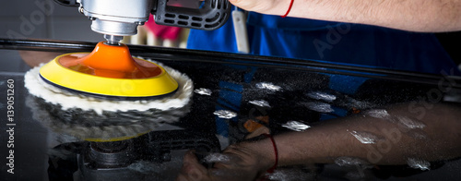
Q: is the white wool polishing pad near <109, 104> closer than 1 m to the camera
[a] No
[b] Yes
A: [b]
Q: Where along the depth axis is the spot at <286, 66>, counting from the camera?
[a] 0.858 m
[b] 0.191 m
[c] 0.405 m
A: [a]
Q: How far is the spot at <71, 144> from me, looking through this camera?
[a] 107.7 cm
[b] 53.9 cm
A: [b]
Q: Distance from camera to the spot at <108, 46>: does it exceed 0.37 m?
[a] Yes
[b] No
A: [a]
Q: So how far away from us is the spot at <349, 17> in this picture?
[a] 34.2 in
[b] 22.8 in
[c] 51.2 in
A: [a]
